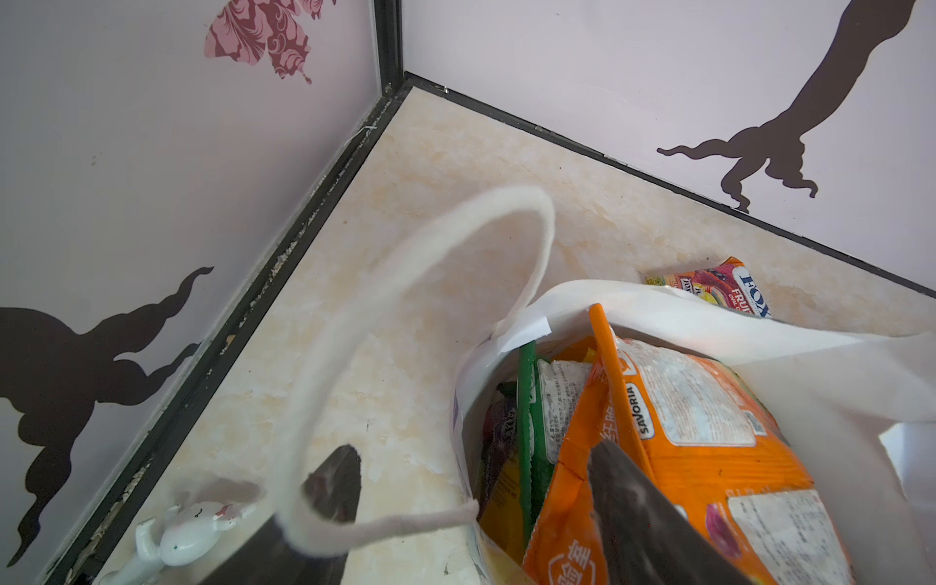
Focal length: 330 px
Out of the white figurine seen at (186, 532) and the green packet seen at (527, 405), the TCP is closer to the green packet.
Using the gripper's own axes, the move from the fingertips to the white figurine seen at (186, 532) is 21.3cm left, 18.1cm down and 8.0cm forward.
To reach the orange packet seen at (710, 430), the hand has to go right.
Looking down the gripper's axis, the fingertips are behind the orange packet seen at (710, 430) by 4.3cm.
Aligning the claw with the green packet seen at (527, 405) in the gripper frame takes 3.2cm right and 5.3cm down.
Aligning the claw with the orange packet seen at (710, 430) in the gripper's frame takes 11.1cm right and 3.9cm down.
